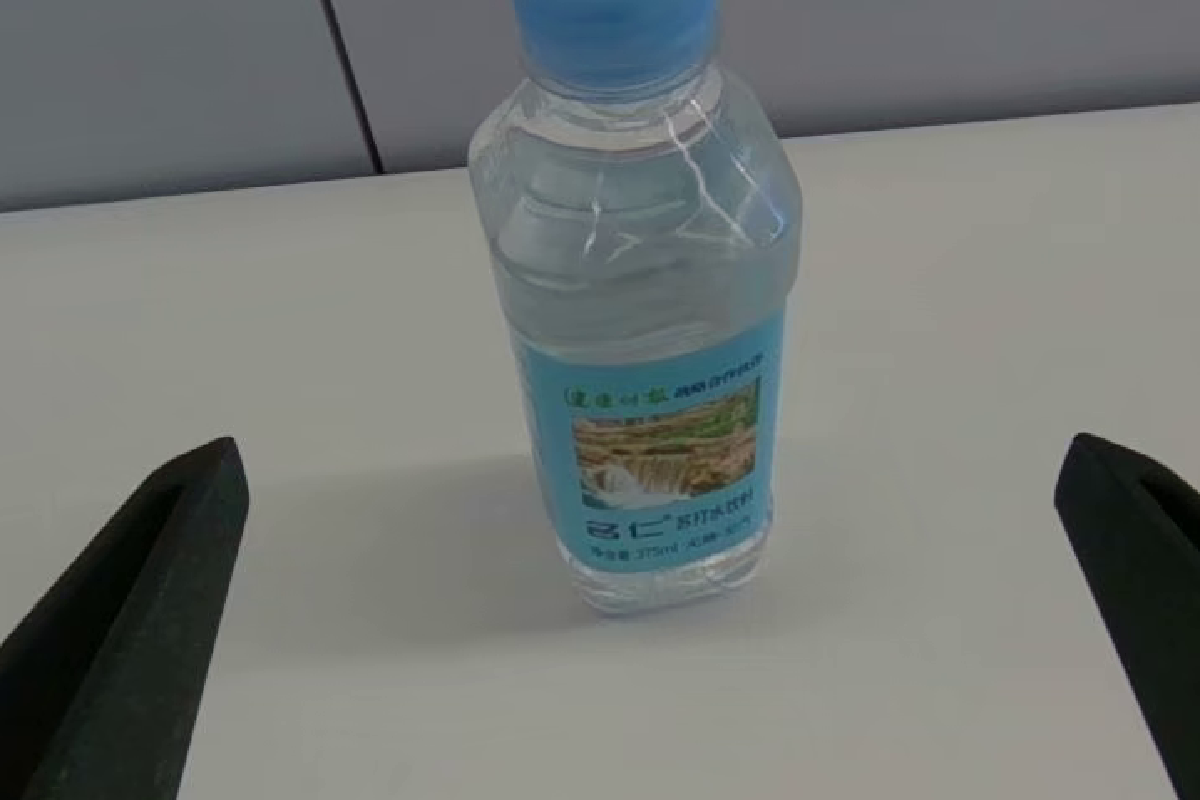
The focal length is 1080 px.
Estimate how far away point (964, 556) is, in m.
0.298
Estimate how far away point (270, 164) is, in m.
0.404
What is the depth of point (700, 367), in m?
0.210
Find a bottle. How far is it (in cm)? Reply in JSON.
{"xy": [631, 173], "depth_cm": 18.2}
